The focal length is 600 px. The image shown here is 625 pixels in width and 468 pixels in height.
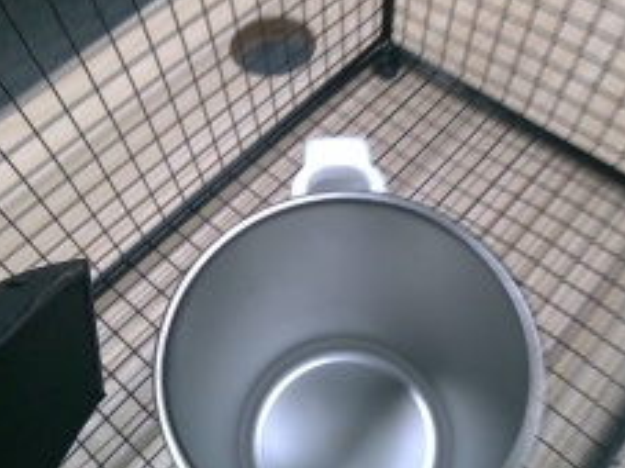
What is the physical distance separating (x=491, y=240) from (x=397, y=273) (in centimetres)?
12.3

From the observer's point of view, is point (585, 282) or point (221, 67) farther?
point (221, 67)

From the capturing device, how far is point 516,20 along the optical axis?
1.144ft

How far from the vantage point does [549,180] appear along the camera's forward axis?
0.29 m

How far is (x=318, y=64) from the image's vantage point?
0.34 metres

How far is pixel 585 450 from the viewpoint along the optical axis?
0.725 ft

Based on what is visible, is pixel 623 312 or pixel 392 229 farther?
pixel 623 312

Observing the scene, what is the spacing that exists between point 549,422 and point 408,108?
0.561ft

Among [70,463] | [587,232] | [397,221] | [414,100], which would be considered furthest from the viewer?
[414,100]

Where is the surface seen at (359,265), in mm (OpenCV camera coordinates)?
(13, 9, 168)

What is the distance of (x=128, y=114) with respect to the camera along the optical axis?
32.9cm

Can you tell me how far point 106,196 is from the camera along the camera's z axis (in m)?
0.30

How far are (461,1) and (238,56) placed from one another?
0.454 feet

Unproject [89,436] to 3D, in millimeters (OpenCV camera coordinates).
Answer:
(-88, 80, 238)

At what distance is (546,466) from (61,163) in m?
0.27

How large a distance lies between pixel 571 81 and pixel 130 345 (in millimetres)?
264

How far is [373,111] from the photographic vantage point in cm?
31.7

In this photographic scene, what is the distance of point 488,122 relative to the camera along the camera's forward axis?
30.9 cm

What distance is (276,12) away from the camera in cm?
36.7

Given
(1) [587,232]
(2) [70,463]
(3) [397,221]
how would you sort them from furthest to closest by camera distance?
(1) [587,232], (2) [70,463], (3) [397,221]

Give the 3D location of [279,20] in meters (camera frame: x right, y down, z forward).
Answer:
(-0.019, -0.128, 0.363)

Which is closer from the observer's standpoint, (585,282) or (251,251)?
(251,251)

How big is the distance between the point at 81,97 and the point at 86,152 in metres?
0.04
